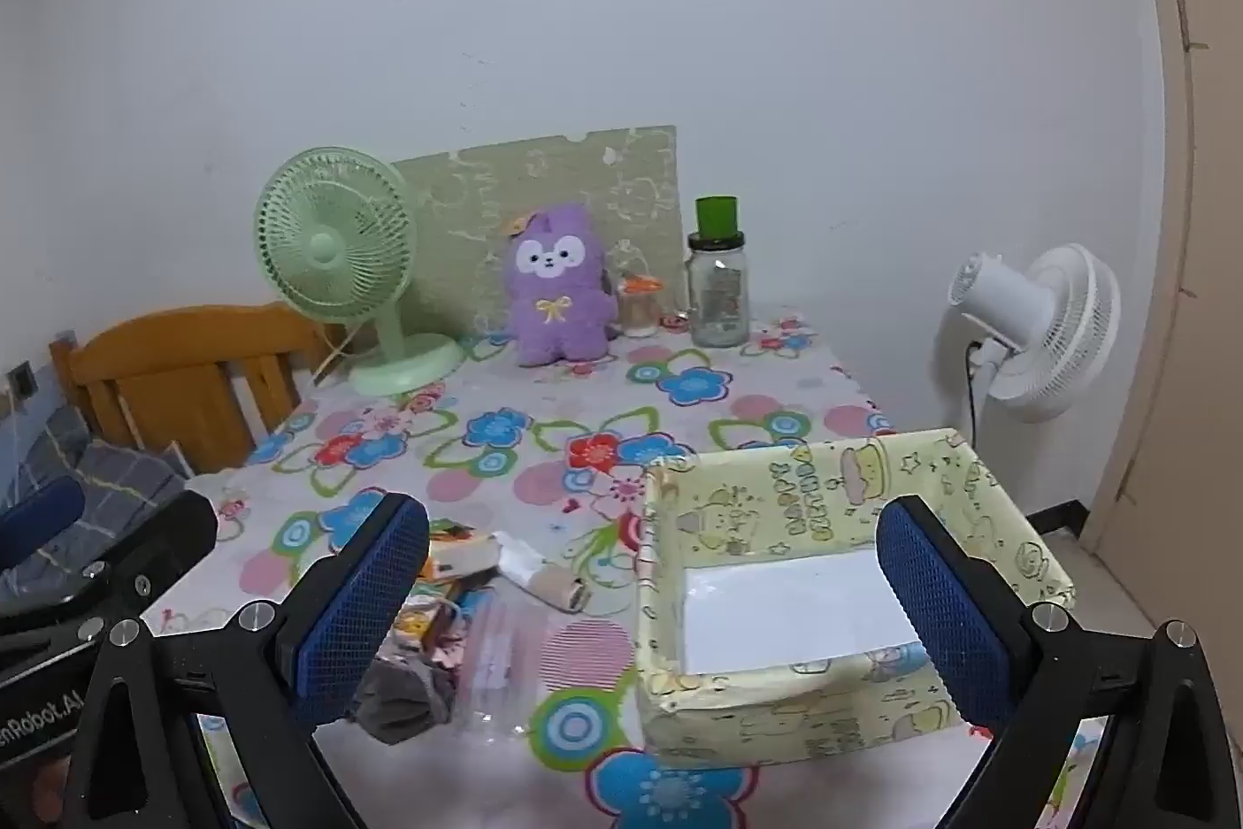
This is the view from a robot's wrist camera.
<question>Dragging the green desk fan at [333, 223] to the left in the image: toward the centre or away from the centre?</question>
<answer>Away from the centre.</answer>
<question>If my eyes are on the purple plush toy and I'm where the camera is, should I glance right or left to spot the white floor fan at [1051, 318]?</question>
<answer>Right.</answer>
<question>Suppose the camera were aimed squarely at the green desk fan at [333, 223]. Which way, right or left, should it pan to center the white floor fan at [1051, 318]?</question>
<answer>Right.</answer>
